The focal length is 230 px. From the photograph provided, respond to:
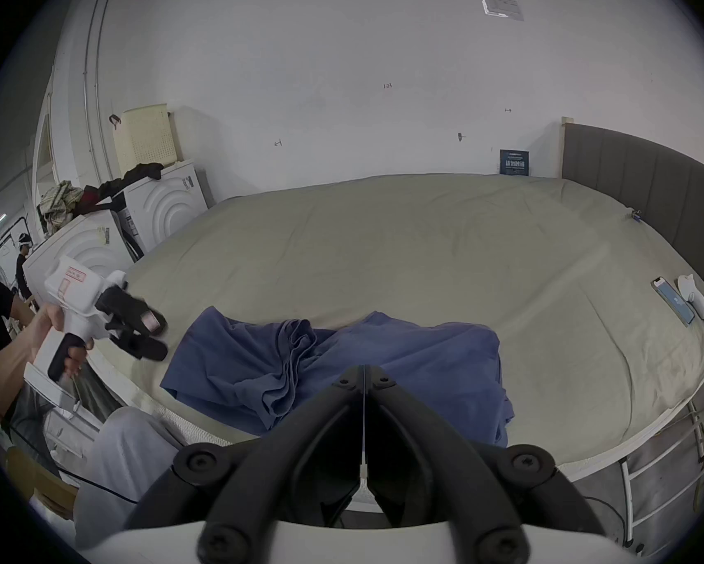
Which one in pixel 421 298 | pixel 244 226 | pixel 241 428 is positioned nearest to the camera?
pixel 241 428

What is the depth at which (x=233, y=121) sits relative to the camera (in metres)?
1.07

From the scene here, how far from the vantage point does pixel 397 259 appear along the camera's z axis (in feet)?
1.43

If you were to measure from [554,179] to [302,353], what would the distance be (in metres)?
1.22

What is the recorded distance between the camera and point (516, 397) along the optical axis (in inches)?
7.53

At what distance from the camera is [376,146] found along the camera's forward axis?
1.05 metres

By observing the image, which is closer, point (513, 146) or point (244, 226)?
point (244, 226)

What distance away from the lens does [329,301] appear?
37.5cm

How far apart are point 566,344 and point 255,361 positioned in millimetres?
416

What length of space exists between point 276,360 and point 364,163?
111.0 centimetres

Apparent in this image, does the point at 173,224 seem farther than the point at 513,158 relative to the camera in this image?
Yes

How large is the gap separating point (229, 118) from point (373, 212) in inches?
47.57

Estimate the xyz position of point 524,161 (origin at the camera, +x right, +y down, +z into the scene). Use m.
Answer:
(0.909, -0.627, 0.897)

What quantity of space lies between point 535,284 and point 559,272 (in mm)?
77

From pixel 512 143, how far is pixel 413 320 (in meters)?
1.19

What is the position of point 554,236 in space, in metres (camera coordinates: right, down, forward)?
(0.466, -0.099, 0.395)

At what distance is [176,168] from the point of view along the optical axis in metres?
1.03

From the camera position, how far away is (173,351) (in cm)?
32.7

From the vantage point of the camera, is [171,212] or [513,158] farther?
[171,212]

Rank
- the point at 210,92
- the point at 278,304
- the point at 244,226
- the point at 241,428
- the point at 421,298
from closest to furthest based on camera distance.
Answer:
the point at 241,428, the point at 421,298, the point at 278,304, the point at 244,226, the point at 210,92

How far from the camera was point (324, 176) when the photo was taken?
1.21 metres

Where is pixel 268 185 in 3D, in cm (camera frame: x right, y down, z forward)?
(-52.1, -58.2, 129.9)

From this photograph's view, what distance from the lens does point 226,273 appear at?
50.9 centimetres
